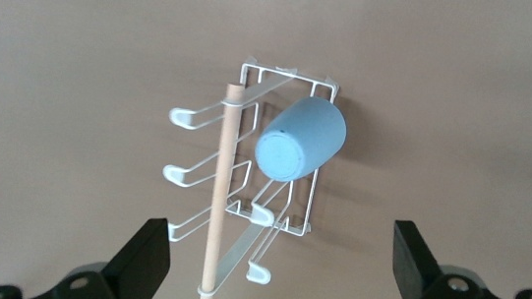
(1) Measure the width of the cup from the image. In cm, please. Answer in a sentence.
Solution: The cup measures 7.0 centimetres across.
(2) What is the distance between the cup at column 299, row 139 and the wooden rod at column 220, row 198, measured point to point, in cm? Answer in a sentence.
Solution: As the crow flies, the cup to the wooden rod is 10.2 centimetres.
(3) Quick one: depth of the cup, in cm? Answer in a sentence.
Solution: The picture puts the cup at a depth of 36.4 centimetres.
